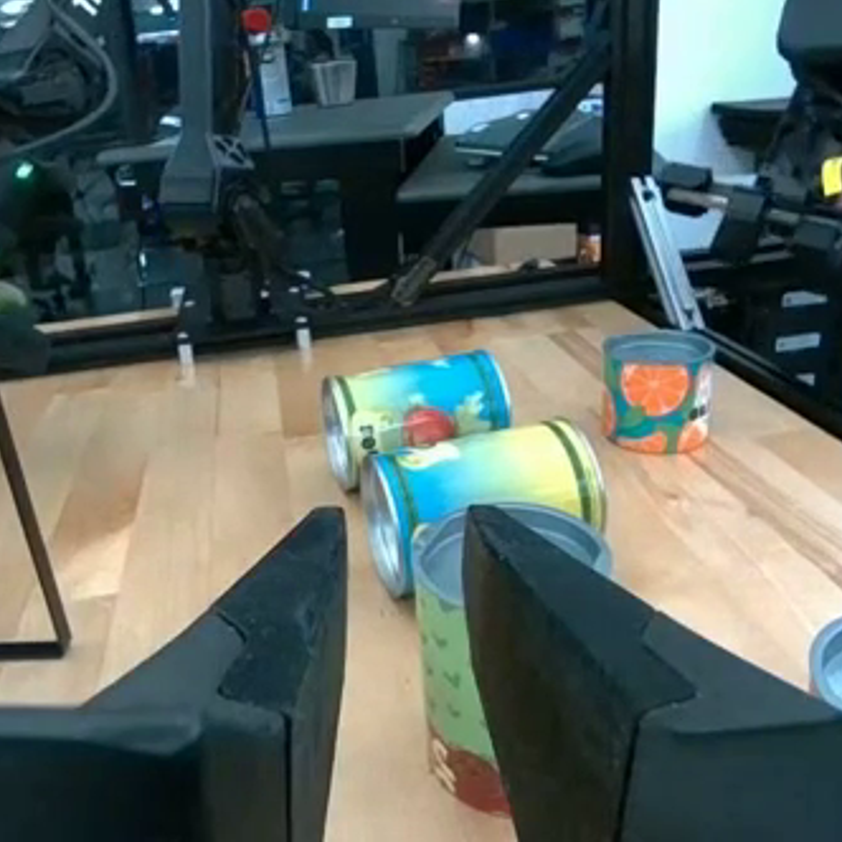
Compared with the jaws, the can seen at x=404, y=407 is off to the right.
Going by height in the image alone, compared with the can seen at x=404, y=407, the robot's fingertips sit lower.
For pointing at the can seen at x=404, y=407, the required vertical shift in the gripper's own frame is down.
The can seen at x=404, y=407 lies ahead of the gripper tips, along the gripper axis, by 33.9 centimetres.
